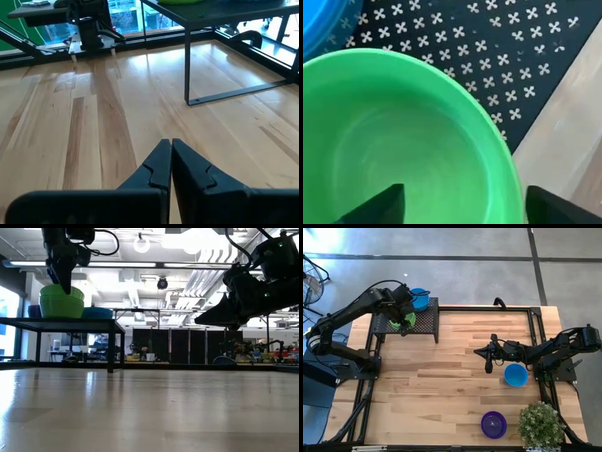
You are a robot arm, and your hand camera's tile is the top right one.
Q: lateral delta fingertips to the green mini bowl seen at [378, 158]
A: 5.1 cm to the left.
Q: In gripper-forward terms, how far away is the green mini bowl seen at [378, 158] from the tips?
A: 5.7 cm.
